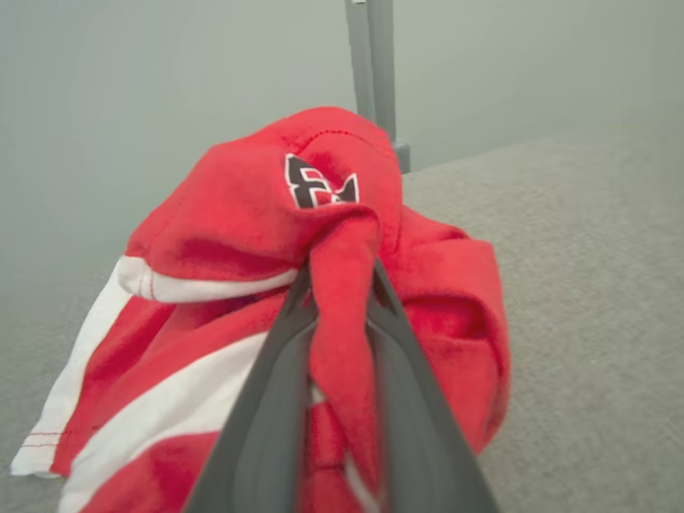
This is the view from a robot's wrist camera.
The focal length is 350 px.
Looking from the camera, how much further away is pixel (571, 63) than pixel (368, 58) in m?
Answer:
roughly 0.096 m
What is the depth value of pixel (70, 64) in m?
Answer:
roughly 0.409 m
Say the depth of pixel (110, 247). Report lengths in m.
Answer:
roughly 0.580 m
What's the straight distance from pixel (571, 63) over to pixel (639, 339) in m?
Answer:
roughly 0.638 m
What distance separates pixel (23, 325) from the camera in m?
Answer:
roughly 0.231 m
